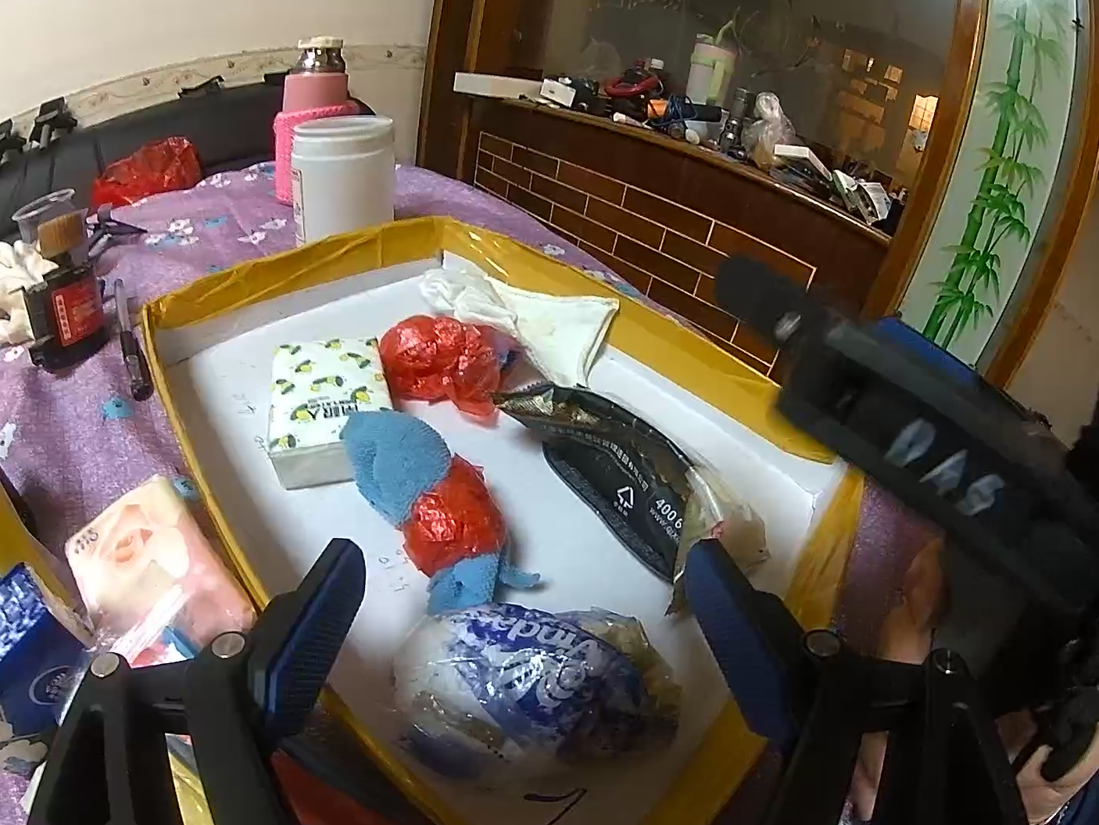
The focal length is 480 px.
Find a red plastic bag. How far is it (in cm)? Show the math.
Pixel: (434, 358)
Opposite edges: (379, 347), (499, 376)
Apparent size = sqrt((499 - 379)^2 + (376 - 347)^2) = 123 px
Physical size ≈ 5.9 cm
Distance = focal length * physical size / apparent size = 480 * 5.9 / 123 = 23.0 cm
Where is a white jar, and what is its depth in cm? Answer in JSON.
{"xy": [342, 157], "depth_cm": 29.5}
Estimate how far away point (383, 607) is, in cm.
15.0
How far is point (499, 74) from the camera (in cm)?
118.6
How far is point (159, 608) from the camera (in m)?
0.106
